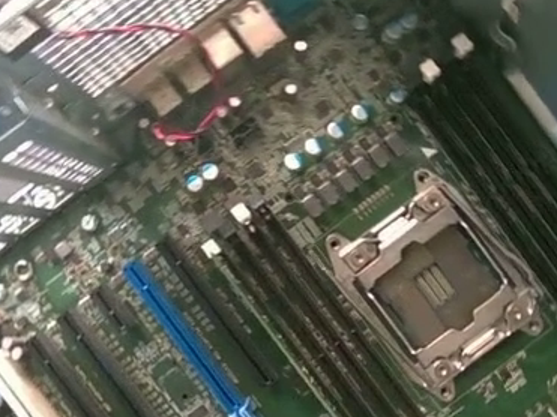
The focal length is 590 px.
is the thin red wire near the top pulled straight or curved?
The red wire is curved.
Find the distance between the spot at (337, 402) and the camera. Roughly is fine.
291mm
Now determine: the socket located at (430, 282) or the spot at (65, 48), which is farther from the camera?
the socket located at (430, 282)
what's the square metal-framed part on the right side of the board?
It's a CPU socket.
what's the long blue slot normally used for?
Plugging in an expansion card
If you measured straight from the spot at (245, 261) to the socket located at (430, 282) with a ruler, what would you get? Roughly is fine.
94mm
